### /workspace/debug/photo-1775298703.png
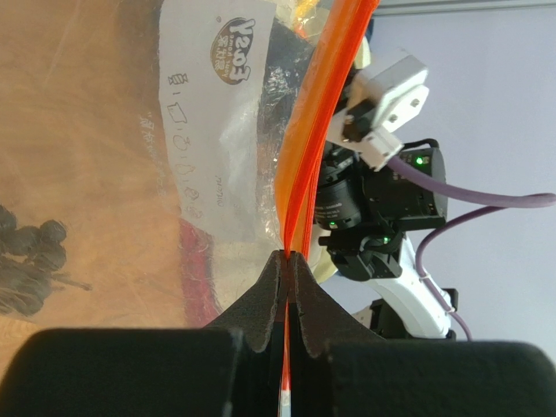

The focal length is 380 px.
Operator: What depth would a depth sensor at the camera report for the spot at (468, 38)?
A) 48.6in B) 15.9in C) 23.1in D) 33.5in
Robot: D
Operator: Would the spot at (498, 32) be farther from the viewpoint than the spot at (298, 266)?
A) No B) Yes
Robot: B
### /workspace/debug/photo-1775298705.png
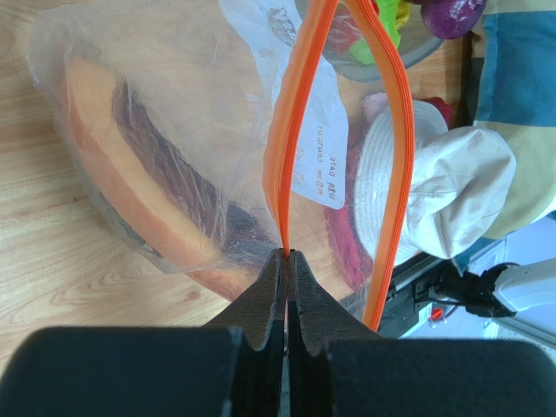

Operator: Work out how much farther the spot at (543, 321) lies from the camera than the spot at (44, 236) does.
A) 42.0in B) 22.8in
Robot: B
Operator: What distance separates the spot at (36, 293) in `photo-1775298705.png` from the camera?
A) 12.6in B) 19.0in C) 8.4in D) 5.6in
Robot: A
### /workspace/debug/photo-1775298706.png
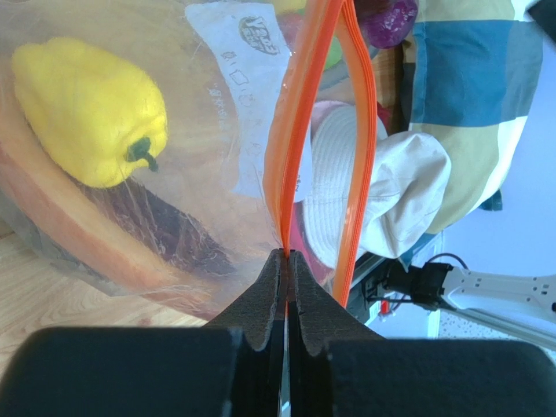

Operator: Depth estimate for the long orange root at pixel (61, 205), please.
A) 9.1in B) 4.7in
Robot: A
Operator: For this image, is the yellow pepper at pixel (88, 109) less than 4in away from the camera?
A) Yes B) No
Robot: B
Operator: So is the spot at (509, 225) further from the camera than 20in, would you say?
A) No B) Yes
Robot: B
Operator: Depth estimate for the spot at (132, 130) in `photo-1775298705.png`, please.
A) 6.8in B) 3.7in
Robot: A
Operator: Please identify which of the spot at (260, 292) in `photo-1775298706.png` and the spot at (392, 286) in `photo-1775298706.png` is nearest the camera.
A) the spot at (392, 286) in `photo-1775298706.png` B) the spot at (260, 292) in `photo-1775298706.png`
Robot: B
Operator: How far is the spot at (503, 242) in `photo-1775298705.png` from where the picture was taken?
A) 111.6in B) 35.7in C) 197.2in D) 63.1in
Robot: B
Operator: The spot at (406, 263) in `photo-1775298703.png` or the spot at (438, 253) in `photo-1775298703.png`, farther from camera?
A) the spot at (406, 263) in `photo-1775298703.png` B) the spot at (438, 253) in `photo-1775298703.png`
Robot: B
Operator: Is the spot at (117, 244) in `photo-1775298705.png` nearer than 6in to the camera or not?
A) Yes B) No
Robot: B
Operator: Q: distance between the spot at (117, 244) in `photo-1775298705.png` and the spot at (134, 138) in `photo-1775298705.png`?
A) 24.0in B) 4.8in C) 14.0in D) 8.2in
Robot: D
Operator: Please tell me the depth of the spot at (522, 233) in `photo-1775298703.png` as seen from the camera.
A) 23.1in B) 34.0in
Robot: B
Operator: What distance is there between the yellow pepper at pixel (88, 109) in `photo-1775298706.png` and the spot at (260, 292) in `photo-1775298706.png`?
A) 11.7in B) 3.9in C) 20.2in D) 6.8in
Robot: D
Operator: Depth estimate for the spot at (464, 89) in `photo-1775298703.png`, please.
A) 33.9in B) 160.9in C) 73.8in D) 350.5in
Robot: A
